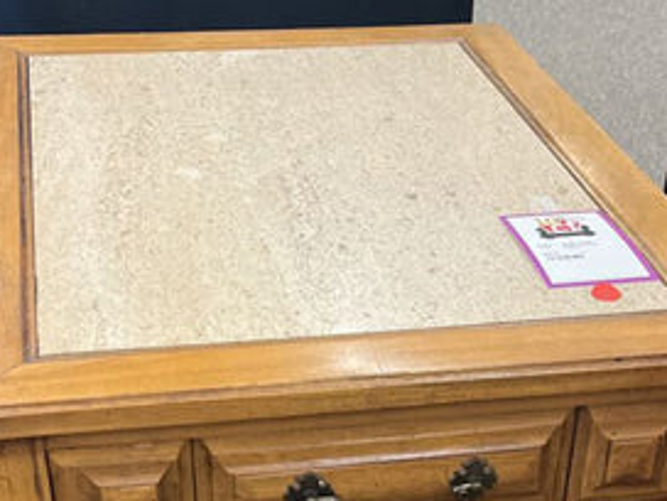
the price tag near (579,249) camera distance: 1.25 m
the surface at (606,362) camera distance: 1.15 m
measured distance the price tag near (579,249) to the surface at (373,293): 0.14 m
less depth (the surface at (30,357) vs the surface at (180,89)): the surface at (30,357)
